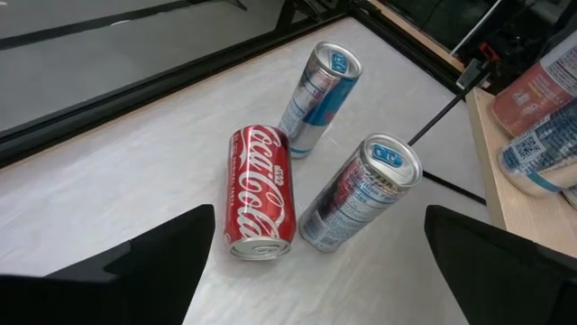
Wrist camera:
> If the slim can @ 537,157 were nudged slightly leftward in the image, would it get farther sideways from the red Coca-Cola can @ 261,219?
no
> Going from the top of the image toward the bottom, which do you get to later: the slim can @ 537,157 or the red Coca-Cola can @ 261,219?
the red Coca-Cola can
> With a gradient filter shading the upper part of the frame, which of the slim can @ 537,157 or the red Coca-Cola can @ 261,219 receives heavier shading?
the slim can
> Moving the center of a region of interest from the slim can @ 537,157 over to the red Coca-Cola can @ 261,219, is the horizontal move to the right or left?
left
